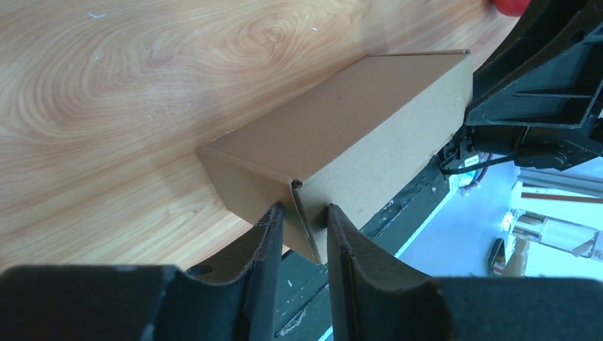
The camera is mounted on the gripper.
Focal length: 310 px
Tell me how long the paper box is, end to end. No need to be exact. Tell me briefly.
Best guess, 7 in.
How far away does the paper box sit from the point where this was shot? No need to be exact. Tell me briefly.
Roughly 7 in.
